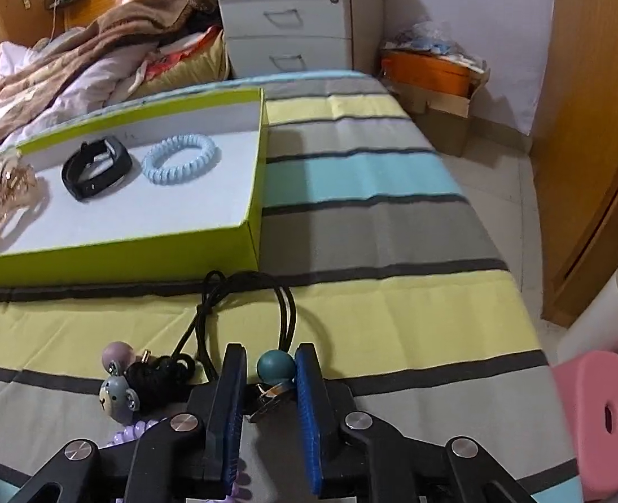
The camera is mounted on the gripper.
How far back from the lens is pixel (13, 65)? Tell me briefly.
About 115.5 cm from the camera.

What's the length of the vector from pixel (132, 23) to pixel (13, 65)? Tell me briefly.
It's about 115.6 cm.

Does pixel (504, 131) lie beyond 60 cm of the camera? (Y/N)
Y

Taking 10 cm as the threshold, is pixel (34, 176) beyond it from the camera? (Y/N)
Y

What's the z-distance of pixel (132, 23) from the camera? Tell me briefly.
The camera is 77.8 cm from pixel (132, 23).

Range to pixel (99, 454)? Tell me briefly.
It's roughly 5.5 cm from the lens.

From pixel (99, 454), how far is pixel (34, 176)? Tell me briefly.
It's about 26.6 cm.

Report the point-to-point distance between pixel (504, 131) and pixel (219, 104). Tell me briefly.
That's roughly 129.3 cm.

